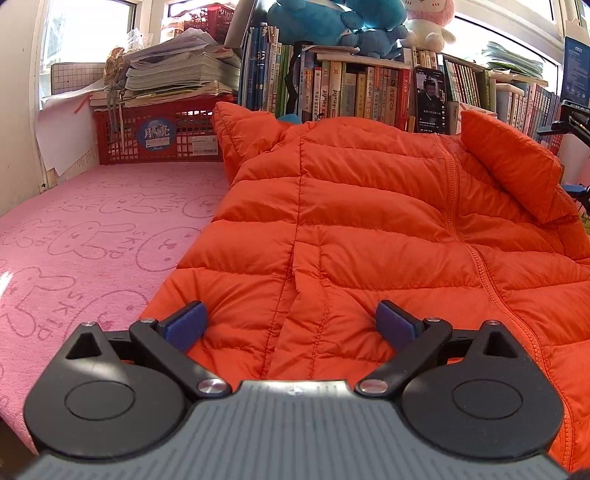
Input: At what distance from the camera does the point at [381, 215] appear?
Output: About 206 mm from the camera.
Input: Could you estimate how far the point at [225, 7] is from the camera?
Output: Maybe 422 mm.
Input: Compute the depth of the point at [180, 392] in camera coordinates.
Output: Approximately 55 mm.
